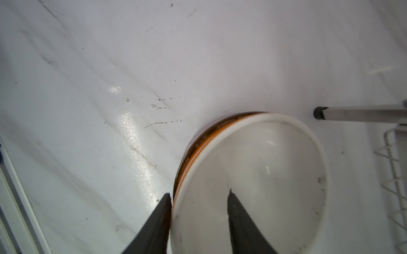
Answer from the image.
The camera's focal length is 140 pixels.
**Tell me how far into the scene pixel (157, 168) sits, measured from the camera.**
approximately 19.1 cm

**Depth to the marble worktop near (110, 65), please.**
approximately 17.8 cm

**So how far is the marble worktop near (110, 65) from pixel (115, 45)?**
approximately 2.4 cm

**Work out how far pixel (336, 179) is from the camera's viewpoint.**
approximately 19.5 cm

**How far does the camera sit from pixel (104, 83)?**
approximately 18.0 cm

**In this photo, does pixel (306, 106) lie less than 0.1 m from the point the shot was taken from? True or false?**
false

